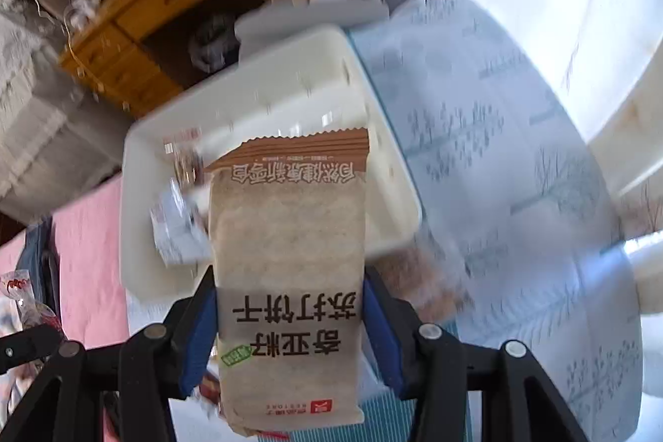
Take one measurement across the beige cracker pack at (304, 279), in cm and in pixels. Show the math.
True size ≈ 5.2 cm
Edges: (216, 282), (362, 278)
Size in pixels = √((362 - 216)² + (282 - 278)²) = 146 px
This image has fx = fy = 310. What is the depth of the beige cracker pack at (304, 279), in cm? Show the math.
Depth = focal length × true size / size in pixels = 310 × 5.2 / 146 = 11.0 cm
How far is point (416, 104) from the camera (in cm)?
32.3
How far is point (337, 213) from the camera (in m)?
0.106
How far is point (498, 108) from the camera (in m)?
0.281
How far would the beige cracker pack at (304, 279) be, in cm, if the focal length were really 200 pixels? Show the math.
Depth = focal length × true size / size in pixels = 200 × 5.2 / 146 = 7.1 cm
